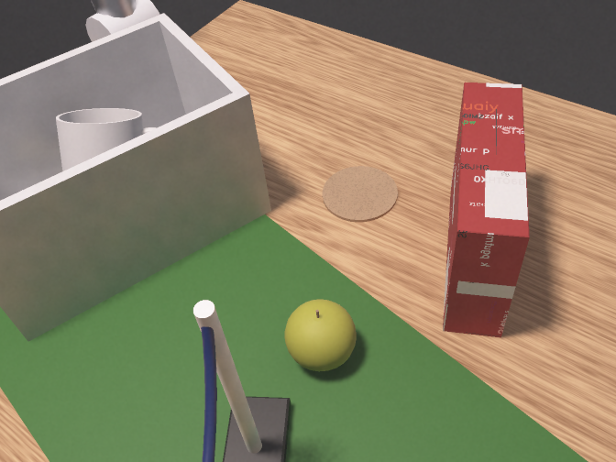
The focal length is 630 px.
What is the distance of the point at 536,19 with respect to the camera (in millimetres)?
2358

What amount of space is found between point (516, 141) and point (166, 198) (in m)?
0.342

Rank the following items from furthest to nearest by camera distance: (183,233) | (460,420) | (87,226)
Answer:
(183,233)
(87,226)
(460,420)

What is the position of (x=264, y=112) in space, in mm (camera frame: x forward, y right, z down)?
(873, -60, -165)

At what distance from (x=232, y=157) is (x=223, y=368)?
287mm

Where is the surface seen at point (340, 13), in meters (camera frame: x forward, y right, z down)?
(2.504, 0.129, -0.864)

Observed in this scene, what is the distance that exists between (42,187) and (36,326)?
171mm

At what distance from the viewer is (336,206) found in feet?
2.427

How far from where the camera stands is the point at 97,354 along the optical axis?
25.03 inches

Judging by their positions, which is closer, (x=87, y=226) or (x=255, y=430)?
(x=255, y=430)

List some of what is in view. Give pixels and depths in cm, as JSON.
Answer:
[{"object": "box", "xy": [486, 210], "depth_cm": 52.1}, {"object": "coaster", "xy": [359, 193], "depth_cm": 75.0}]

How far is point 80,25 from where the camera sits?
261.8 centimetres

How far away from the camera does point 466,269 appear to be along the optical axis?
21.41 inches

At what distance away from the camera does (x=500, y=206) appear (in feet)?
1.713

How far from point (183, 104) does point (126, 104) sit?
0.253ft

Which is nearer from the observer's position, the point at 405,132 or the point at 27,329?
the point at 27,329

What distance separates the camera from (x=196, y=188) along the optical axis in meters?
0.655

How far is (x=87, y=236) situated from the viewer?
612mm
